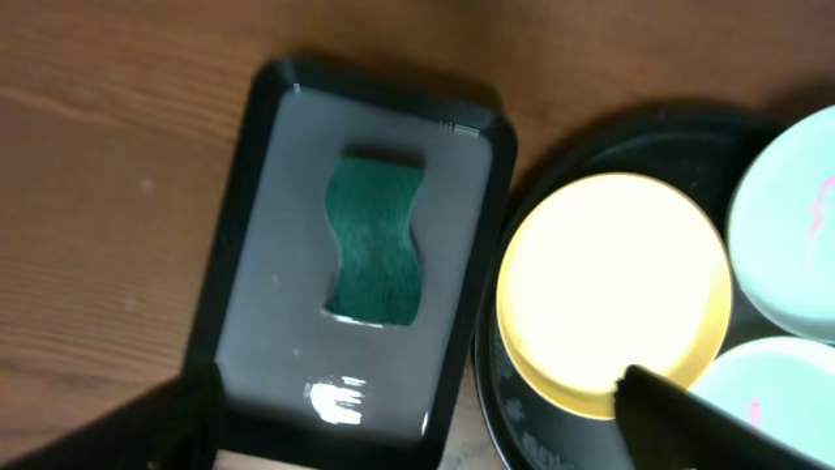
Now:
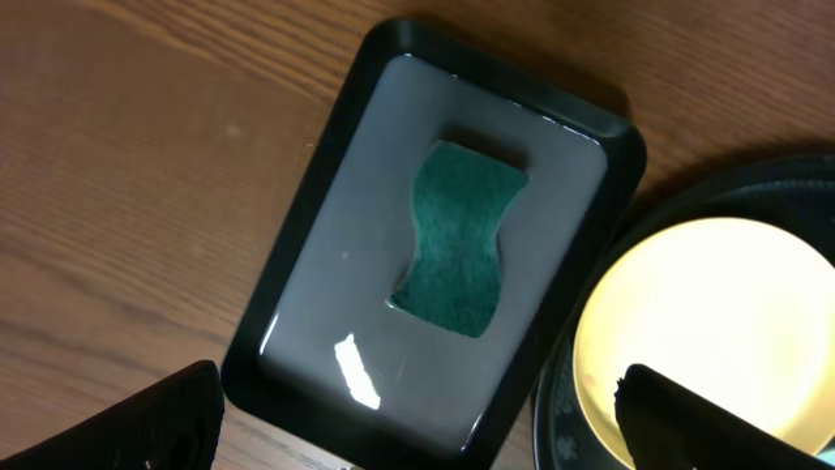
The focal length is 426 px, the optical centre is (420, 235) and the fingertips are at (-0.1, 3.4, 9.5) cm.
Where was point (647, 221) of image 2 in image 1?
[535, 191]
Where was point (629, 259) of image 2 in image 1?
[526, 226]
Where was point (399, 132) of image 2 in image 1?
[304, 157]
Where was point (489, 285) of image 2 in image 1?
[411, 275]
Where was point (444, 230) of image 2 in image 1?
[359, 235]
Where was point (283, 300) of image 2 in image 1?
[226, 334]
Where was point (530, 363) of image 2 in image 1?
[461, 338]
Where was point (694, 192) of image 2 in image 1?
[567, 160]
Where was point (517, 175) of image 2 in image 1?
[414, 173]
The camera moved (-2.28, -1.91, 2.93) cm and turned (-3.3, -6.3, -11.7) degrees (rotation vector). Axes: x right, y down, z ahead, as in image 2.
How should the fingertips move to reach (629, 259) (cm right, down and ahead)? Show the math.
Same point in image 1: (526, 226)
Lens distortion: small
With the camera's turn undone = (526, 226) rotated by (3.3, 6.3, 11.7) degrees = (579, 228)
Disparity in x = 579 − 629 = -50 px
Pixels from centre = 579 − 420 = 159 px
Depth = (focal length × move right − pixels from centre × move ahead) ÷ disparity = (426 × (-2.28) − 159 × 2.93) ÷ (-50) = (-971.28 − 465.87) ÷ (-50) = -1437.15 ÷ (-50) = 28.7 cm
Right of the camera ≈ 14.3 cm
Down from the camera ≈ 1.6 cm
Offset = (right, down, depth) − fingertips = (14.3, 1.6, 28.7) − (-0.1, 3.4, 9.5) = (14.4, -1.8, 19.2) cm
Between the fingers? no
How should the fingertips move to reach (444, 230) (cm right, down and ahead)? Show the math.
Same point in image 1: (359, 235)
Lens distortion: small
With the camera's turn undone = (359, 235) rotated by (3.3, 6.3, 11.7) degrees = (410, 203)
Disparity in x = 410 − 444 = -34 px
Pixels from centre = 410 − 420 = -10 px
Depth = (focal length × move right − pixels from centre × move ahead) ÷ disparity = (426 × (-2.28) − (-10) × 2.93) ÷ (-34) = (-971.28 − (-29.3)) ÷ (-34) = -941.98 ÷ (-34) = 27.7 cm
Right of the camera = (x − centre x) × depth ÷ focal length = (444 − 420) × 27.7 ÷ 426 = 1.6 cm
Down from the camera = (y − centre y) × depth ÷ focal length = (230 − 235) × 27.7 ÷ 426 = -0.3 cm
Offset = (right, down, depth) − fingertips = (1.6, -0.3, 27.7) − (-0.1, 3.4, 9.5) = (1.7, -3.7, 18.2) cm
Between the fingers? no
